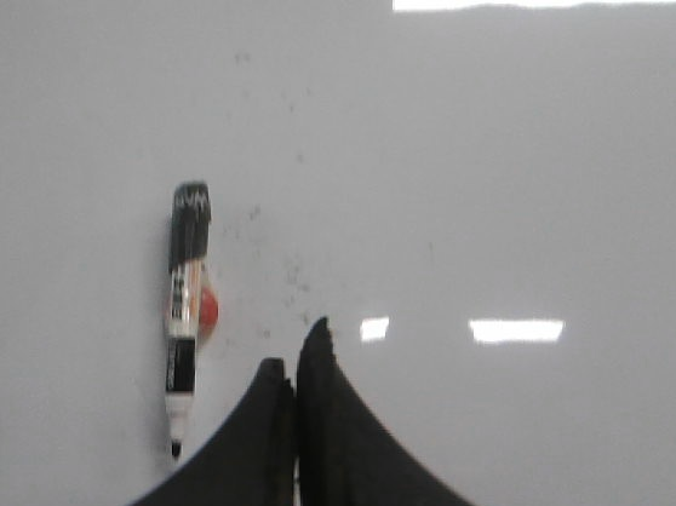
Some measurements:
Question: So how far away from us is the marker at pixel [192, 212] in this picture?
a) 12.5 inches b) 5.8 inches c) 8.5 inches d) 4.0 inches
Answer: a) 12.5 inches

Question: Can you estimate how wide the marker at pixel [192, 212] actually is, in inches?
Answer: 0.7 inches

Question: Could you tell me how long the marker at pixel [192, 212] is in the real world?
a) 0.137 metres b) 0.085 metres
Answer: a) 0.137 metres

